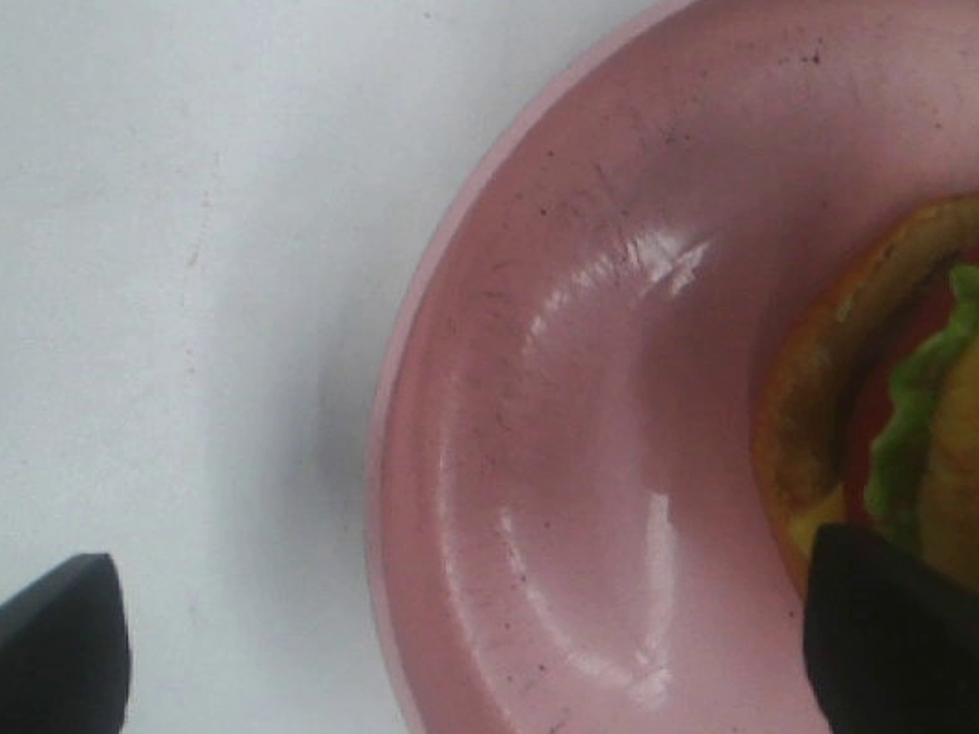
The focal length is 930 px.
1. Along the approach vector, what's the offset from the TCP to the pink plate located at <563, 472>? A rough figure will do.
7 centimetres
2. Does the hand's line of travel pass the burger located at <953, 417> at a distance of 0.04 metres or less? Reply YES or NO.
NO
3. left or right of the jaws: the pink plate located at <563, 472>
right
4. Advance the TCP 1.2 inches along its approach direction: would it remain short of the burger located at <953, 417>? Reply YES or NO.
NO
